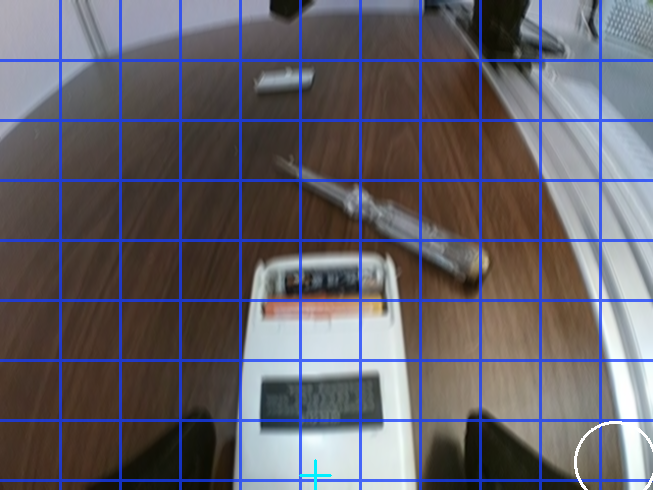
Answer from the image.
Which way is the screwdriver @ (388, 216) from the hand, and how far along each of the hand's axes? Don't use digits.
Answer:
Right: two centimetres, then up: four centimetres, then forward: nine centimetres
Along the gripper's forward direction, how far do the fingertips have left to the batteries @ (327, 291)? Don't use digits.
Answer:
Five centimetres
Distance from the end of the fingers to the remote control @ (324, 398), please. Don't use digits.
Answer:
One centimetre
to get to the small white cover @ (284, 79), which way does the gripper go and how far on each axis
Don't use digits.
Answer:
Left: five centimetres, then up: twelve centimetres, then forward: twenty-five centimetres
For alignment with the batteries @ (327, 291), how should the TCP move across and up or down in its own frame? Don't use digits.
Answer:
Left: zero centimetres, then up: two centimetres
